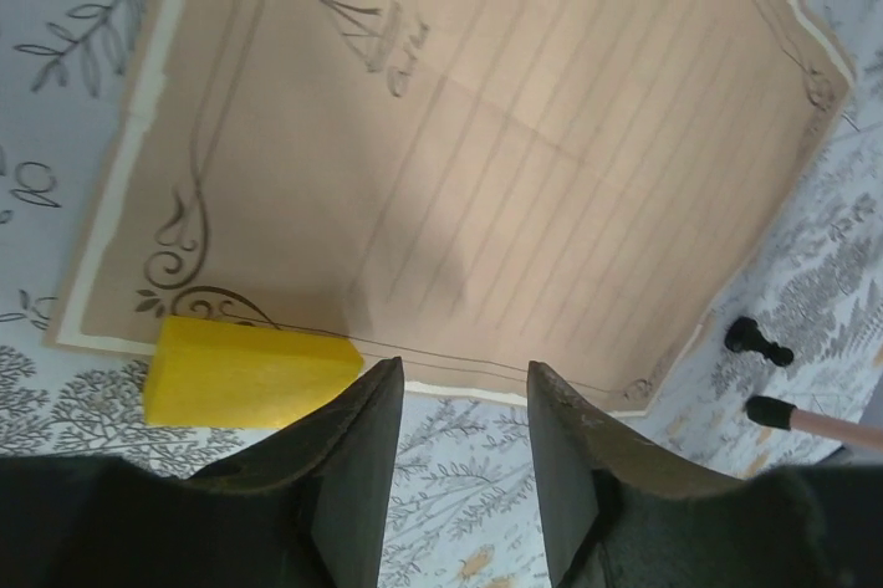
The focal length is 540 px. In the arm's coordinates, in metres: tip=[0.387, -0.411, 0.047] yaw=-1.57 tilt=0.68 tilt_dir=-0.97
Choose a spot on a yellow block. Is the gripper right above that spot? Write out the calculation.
Yellow block: pixel (238, 376)
Spot straight below the gripper: (412, 326)
Offset right in the image ≈ -0.054 m
Offset up in the image ≈ 0.010 m (measured parallel to the ground, though from here the point appears below the landing spot)
Image right, in the arm's axes = (cos(yaw), sin(yaw)) = (cos(-1.57), sin(-1.57)) = (0.001, -1.000)
Image up, in the arm's axes = (-sin(yaw), cos(yaw)) = (1.000, 0.001)
Move = offset right × image right + offset up × image up = -0.054 × (0.001, -1.000) + 0.010 × (1.000, 0.001) = (0.010, 0.054) m
New position = tip + move = (0.387, -0.411) + (0.010, 0.054) = (0.397, -0.357) m
Length of the move = √(0.010² + 0.054²) = 0.055 m
Lined up (within 0.02 m)? 0.055 ≥ 0.02, so no
